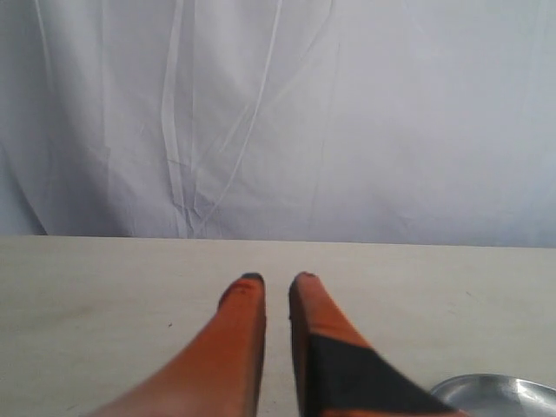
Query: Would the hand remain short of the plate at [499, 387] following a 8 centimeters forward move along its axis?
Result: Yep
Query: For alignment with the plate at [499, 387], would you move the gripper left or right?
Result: Measured against the claw, the plate at [499, 387] lies right.
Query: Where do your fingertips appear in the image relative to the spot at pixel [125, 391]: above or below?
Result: In the image, the fingertips are above the spot at pixel [125, 391].
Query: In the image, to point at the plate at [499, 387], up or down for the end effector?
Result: In the camera picture, the jaws need to travel toward the plate at [499, 387] by going down.
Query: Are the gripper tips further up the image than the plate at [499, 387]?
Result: Yep.
